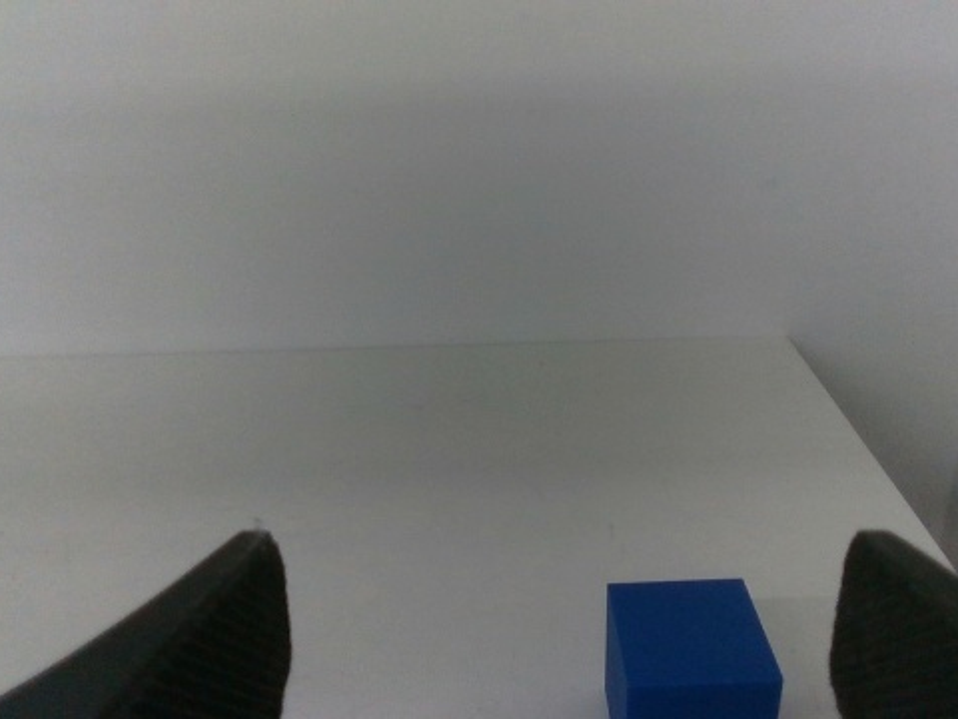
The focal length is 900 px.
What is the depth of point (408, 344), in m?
0.658
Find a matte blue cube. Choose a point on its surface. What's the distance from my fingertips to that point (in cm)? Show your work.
Where the fingertips would meet: at (557, 607), depth ≈ 11.9 cm
Matte blue cube: at (689, 670), depth ≈ 29.9 cm
Forward = object depth - fingertip depth = 29.9 - 11.9 = 18.0 cm
Right of the fingertips ≈ 5.5 cm
Down from the fingertips ≈ 6.9 cm
Straight-line distance = sqrt(forward^2 + right^2 + down^2) = sqrt(18.0^2 + 5.5^2 + 6.9^2) = 20.0 cm
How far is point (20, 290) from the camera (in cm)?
63.2
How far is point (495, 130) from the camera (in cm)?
59.0
